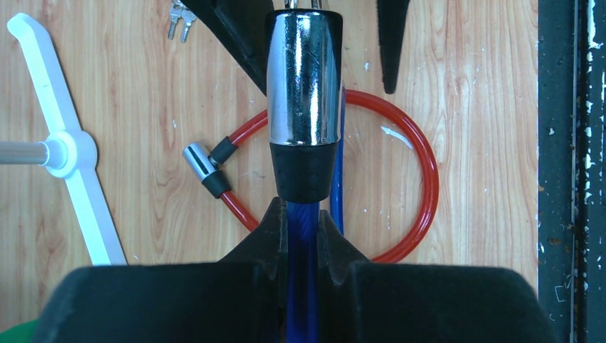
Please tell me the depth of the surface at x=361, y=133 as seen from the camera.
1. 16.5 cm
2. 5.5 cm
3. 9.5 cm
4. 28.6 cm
4
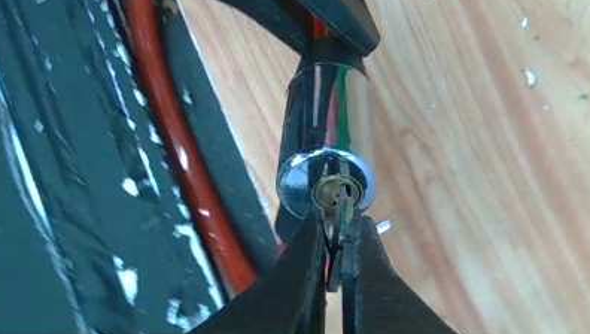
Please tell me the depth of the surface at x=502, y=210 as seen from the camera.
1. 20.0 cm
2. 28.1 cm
2
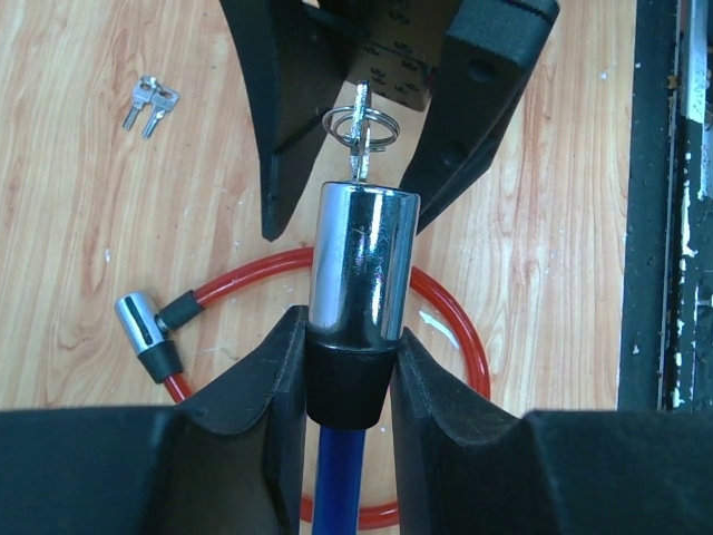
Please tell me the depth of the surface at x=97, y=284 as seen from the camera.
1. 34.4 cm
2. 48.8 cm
1
